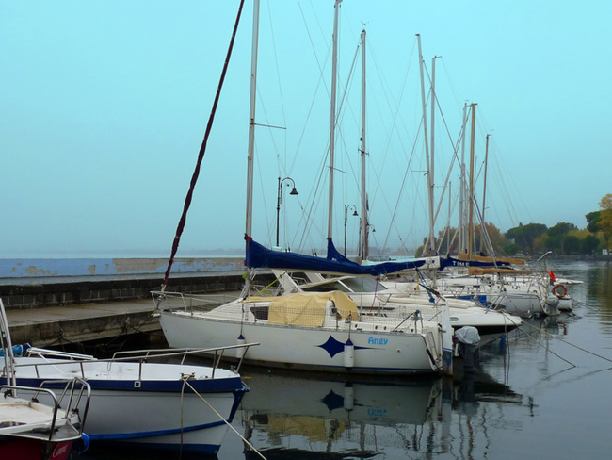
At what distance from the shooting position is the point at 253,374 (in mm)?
14667

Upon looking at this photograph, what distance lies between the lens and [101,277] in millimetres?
25385

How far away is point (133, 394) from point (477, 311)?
13.1m

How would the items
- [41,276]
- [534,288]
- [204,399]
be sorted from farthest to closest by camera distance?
[534,288]
[41,276]
[204,399]

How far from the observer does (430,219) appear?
1231 inches

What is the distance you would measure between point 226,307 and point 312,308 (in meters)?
2.57

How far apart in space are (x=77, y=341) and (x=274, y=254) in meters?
5.37

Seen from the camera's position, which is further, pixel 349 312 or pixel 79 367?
pixel 349 312

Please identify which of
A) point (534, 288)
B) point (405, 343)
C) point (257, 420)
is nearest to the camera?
point (257, 420)

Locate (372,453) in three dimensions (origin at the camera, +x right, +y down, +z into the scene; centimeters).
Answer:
(99, 337, 939)

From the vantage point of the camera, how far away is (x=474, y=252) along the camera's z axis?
40774 millimetres

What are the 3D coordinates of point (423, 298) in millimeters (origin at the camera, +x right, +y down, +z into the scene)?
(3695, 2194, 20165)

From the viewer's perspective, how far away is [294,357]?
14.8 meters

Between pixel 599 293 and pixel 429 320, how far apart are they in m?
34.7

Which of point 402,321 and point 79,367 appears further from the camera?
point 402,321

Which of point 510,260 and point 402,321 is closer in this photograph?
point 402,321

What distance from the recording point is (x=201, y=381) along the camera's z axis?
8.33m

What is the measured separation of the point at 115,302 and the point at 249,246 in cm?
734

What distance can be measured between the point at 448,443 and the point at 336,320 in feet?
17.4

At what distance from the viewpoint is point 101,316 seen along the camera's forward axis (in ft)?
53.4

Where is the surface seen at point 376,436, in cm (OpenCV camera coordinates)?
(114, 341, 1030)

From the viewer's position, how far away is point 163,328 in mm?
15608

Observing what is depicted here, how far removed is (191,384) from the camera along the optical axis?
8.30m
